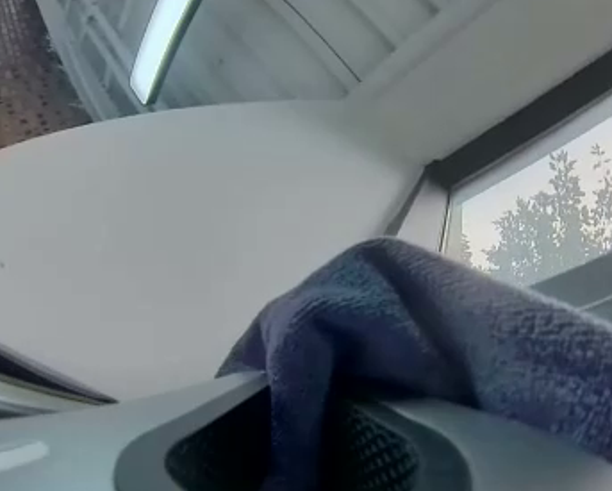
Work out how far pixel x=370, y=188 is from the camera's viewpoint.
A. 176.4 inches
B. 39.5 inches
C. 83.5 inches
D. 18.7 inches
D
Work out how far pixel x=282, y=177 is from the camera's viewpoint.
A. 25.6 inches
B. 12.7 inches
B
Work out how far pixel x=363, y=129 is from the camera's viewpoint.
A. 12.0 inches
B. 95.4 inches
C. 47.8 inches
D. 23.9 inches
D
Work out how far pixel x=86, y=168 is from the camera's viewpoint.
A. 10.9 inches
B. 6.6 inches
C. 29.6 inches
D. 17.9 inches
B
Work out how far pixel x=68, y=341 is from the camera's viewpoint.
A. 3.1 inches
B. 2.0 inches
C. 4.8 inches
C
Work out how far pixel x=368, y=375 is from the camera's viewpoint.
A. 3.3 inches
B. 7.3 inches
A
